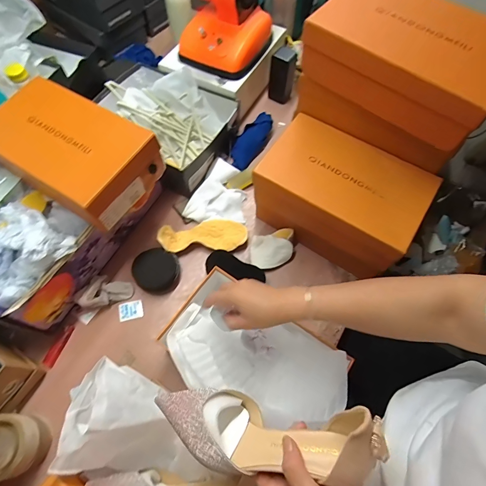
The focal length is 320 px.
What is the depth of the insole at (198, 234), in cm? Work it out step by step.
Opposite edges: (156, 237), (248, 234)
Actual size ≈ 19.6 cm
Apparent size = √((248 − 156)² + (237 − 234)²) = 92 px
Distance = focal length × actual size ÷ apparent size = 320 × 19.6 ÷ 92 = 68.2 cm
